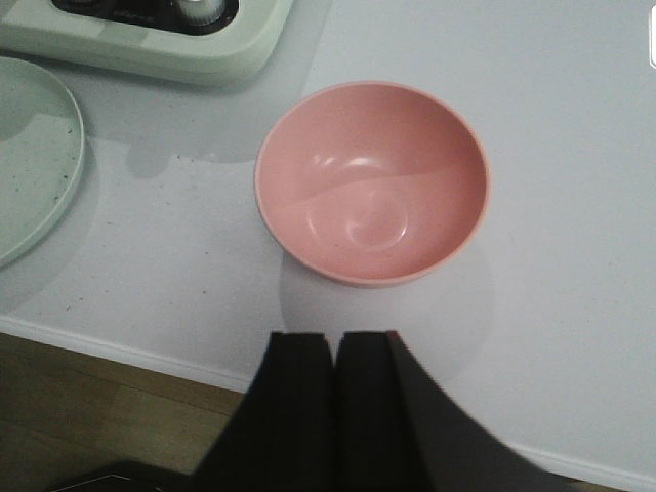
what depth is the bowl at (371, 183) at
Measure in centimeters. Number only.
34.0
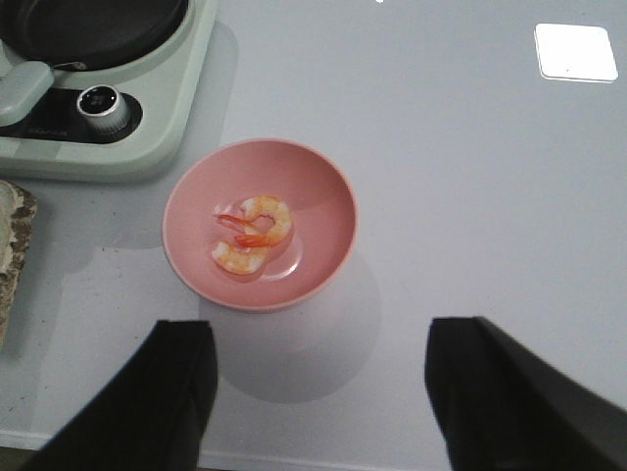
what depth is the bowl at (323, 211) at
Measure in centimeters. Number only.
36.6
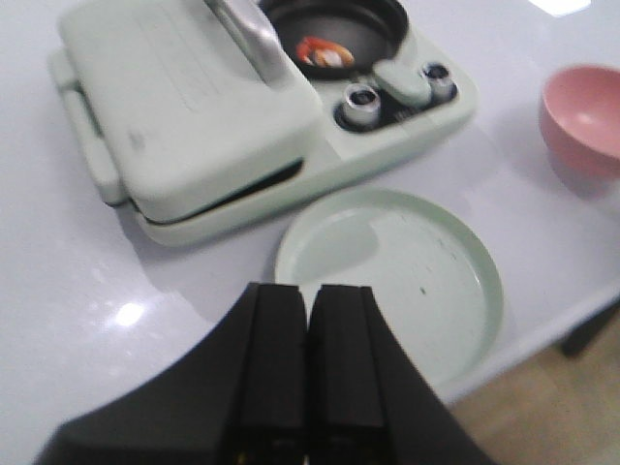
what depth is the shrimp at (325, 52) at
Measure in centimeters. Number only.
49.7
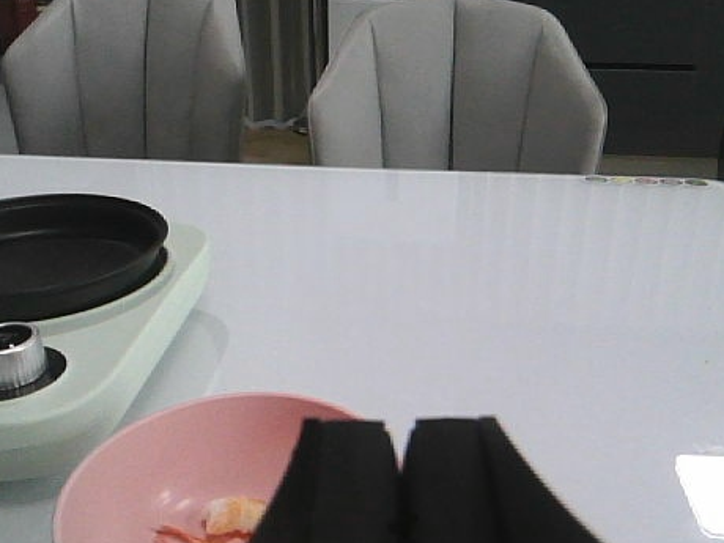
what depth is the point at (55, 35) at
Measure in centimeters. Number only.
154.5
